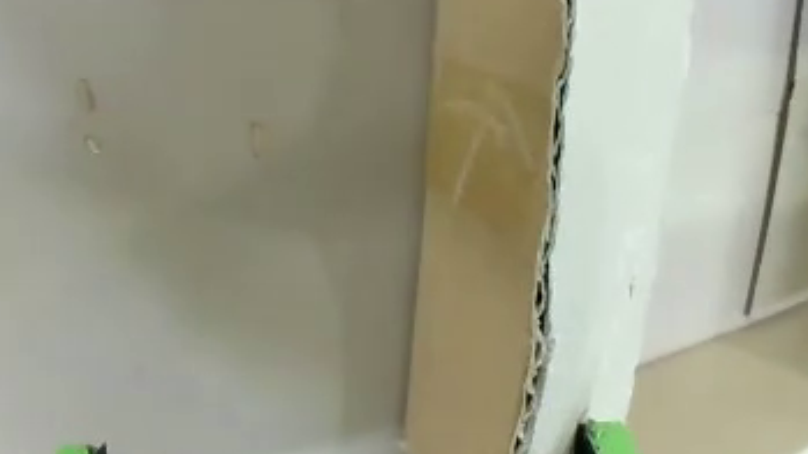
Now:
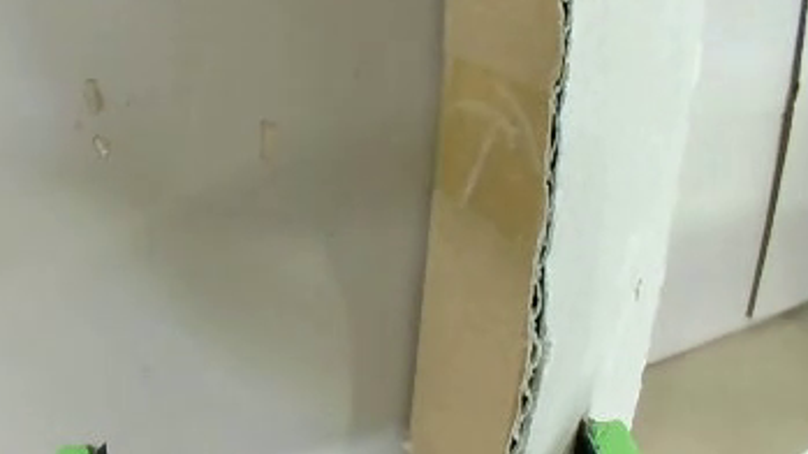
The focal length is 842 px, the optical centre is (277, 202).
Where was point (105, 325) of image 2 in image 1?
[99, 325]
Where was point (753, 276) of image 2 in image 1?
[750, 275]
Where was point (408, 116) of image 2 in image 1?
[400, 116]
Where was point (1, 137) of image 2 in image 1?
out of view
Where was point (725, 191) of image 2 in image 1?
[720, 188]
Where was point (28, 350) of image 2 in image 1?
[23, 351]
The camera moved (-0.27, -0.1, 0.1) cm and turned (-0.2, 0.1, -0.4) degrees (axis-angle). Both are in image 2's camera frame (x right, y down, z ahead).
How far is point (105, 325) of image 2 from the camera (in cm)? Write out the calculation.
Same point in image 1: (99, 325)
Lens distortion: small
Without the rotation = (99, 325) rotated by (0.2, -0.1, 0.4) degrees = (97, 321)
Parallax in x = 97 − 105 = -8 px, too small to triangulate
Depth ≈ 25.6 cm
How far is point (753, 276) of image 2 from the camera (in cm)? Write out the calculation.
Same point in image 1: (750, 275)
Lens distortion: too large to triangulate
Depth ≈ 40.0 cm
